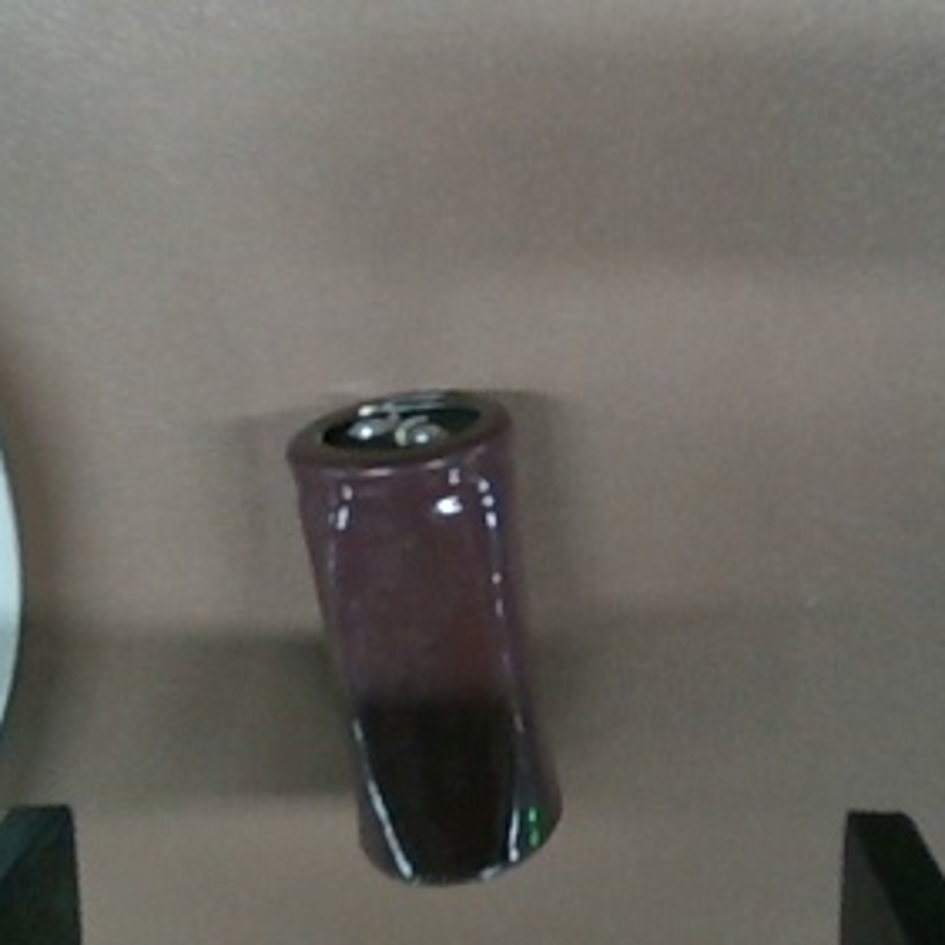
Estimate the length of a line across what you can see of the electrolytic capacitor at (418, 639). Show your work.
True size ≈ 2.4 cm
Opposite edges: (337, 650), (520, 627)
Size in the image = √((520 − 337)² + (650 − 627)²) = 184 px
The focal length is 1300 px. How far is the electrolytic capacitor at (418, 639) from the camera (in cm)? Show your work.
Depth = focal length × true size ÷ size in the image = 1300 × 2.4 ÷ 184 = 17.0 cm
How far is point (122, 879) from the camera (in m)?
0.206
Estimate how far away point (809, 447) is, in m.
0.192
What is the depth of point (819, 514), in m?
0.195
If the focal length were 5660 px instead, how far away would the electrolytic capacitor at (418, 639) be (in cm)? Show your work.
Depth = focal length × true size ÷ size in the image = 5660 × 2.4 ÷ 184 = 73.8 cm
